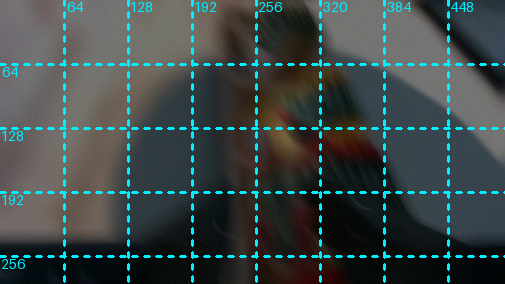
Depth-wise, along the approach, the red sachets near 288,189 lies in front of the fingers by 0.022 meters.
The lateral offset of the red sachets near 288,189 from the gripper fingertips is 0.006 meters right.
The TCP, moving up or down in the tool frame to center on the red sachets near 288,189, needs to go 0.014 meters down.
